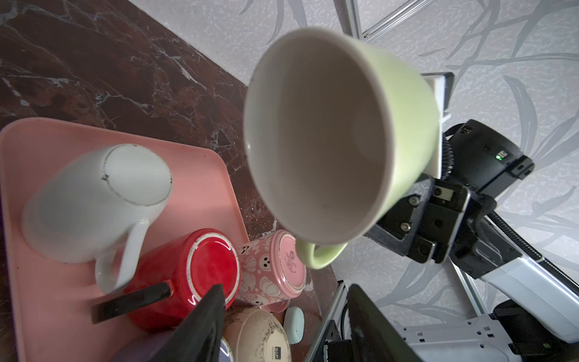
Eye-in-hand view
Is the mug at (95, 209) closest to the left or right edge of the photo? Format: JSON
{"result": "left"}
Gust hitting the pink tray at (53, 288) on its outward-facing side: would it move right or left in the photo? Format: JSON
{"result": "right"}
